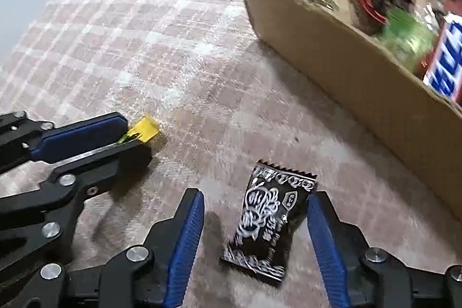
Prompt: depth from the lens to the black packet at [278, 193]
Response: The camera is 12.3 cm from the black packet at [278, 193].

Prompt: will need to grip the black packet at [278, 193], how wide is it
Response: 2.3 cm or so.

